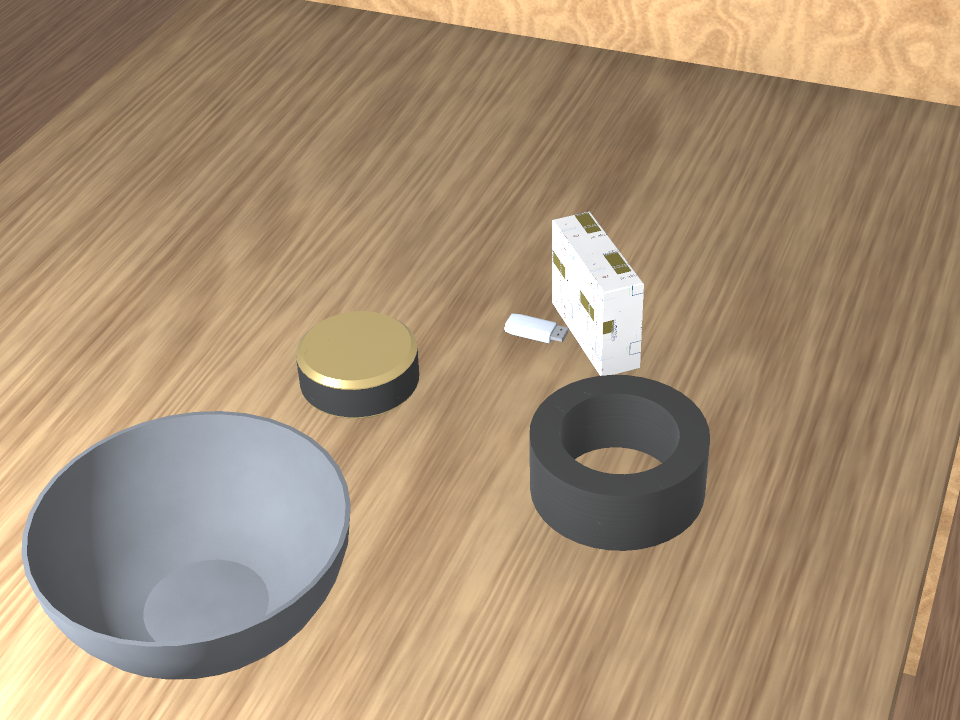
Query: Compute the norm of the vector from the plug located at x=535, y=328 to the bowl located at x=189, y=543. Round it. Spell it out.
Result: Thirty-one centimetres.
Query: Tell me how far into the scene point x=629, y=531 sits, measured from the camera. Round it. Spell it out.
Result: Ninety-five centimetres.
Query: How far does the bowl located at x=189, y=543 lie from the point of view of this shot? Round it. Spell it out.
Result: Ninety-six centimetres.
